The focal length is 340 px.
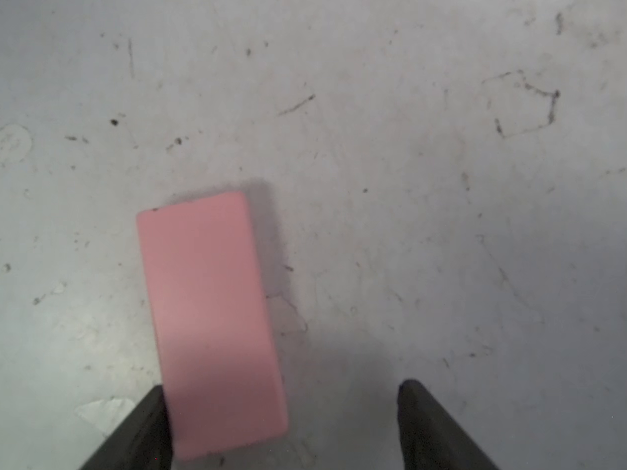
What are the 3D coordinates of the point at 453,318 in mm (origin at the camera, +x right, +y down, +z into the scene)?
(42, 23, 110)

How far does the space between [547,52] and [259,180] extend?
103mm

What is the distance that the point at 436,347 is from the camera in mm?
109

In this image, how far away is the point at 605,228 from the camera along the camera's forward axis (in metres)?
0.12

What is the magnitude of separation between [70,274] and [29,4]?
82 mm

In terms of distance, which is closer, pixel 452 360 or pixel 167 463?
pixel 167 463

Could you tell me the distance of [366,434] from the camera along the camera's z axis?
0.11 meters

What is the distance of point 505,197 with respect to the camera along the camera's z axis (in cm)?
11.2

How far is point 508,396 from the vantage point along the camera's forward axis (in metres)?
0.11

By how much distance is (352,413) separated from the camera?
0.346 ft

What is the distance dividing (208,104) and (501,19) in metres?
0.10

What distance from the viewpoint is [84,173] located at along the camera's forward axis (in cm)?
9.6

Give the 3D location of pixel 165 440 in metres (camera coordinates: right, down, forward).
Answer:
(-0.038, 0.049, 0.087)

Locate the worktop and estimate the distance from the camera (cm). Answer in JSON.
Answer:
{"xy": [485, 228], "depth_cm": 11.1}

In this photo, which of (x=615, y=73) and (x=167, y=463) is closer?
(x=167, y=463)

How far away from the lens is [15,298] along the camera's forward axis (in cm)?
9.4

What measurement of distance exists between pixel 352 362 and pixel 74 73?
120mm
